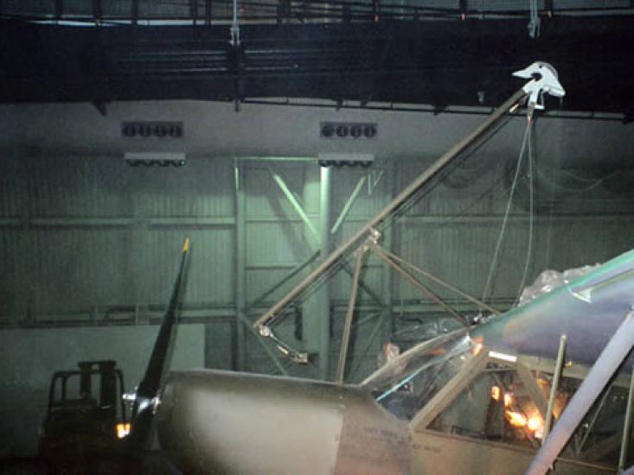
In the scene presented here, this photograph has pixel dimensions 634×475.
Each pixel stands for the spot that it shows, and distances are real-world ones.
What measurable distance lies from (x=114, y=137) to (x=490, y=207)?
7.36 metres

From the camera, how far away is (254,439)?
3808 millimetres

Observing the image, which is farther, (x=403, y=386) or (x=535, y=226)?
(x=535, y=226)

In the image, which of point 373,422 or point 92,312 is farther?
point 92,312

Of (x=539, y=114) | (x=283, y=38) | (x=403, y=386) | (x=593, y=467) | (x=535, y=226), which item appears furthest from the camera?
(x=535, y=226)

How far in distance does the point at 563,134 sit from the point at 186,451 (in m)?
9.72

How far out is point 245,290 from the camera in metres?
12.0

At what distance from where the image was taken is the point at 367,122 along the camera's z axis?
10826 millimetres

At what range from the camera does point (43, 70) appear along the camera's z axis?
7.99 metres

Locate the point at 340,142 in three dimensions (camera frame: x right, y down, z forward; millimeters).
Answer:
(421, -1691, 10821)

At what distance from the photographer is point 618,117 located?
10904mm

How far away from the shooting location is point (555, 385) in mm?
2853

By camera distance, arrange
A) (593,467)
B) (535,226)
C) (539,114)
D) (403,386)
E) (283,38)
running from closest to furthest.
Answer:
(593,467)
(403,386)
(283,38)
(539,114)
(535,226)

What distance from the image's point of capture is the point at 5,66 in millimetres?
7905

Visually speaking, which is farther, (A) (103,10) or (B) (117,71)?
(A) (103,10)

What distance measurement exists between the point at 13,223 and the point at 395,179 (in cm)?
724

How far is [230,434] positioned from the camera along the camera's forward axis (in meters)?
3.84

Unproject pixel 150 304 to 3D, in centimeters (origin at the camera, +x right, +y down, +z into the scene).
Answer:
(-322, 130, 1195)

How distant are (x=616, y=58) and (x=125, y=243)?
9.02 meters

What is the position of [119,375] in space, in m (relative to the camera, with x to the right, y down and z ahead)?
(-3.28, 2.30, 10.31)

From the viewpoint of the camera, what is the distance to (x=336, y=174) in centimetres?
1189

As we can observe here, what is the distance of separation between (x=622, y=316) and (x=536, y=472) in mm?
1033

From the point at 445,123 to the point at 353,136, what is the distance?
5.66 ft
